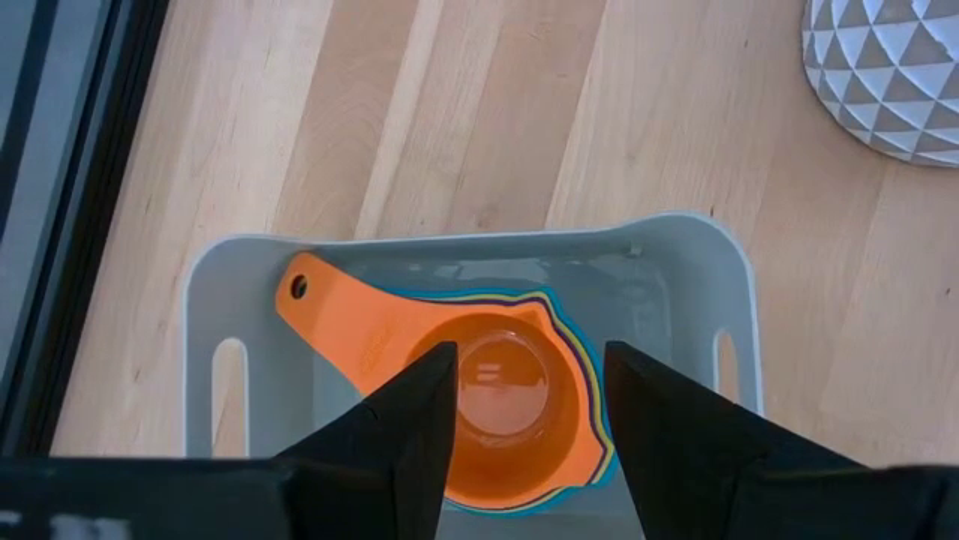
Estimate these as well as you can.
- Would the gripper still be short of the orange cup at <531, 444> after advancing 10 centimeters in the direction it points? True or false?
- False
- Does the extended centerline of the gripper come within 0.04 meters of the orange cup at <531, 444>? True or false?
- False
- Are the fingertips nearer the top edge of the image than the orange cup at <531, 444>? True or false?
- True
